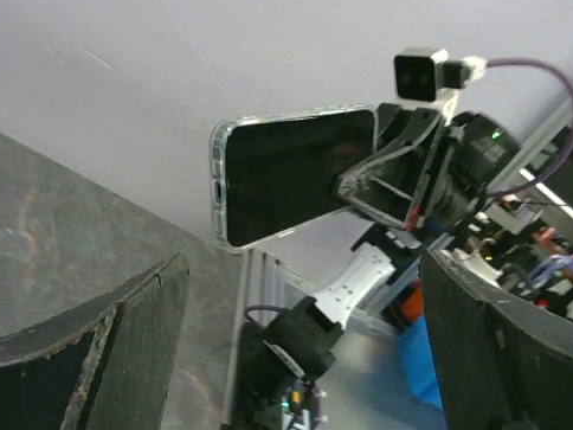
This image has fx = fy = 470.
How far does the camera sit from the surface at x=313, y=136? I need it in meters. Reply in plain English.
The photo places the surface at x=313, y=136 at a depth of 0.285 m.

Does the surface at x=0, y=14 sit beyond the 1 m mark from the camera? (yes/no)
No.

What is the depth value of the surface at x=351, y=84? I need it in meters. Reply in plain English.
The surface at x=351, y=84 has a depth from the camera of 0.736 m.

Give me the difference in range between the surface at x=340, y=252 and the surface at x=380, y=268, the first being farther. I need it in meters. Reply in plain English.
Along the viewing axis, the surface at x=340, y=252 lies beyond the surface at x=380, y=268 by 0.233 m.

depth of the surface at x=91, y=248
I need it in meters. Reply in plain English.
In camera coordinates, the surface at x=91, y=248 has a depth of 0.649 m.

